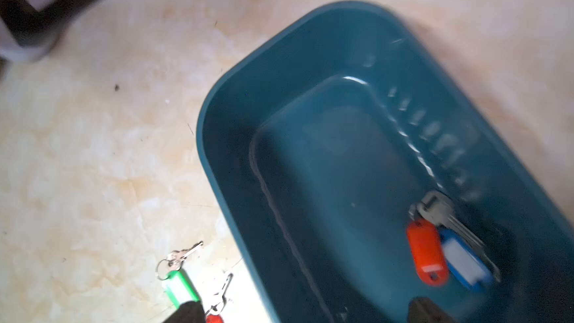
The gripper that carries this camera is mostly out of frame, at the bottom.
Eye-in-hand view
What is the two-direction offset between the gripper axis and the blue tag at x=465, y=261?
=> right 4.9 inches / down 1.4 inches
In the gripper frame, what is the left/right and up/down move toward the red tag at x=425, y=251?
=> right 3.7 inches / down 1.1 inches
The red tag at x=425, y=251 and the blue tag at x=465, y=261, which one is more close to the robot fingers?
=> closer: the red tag
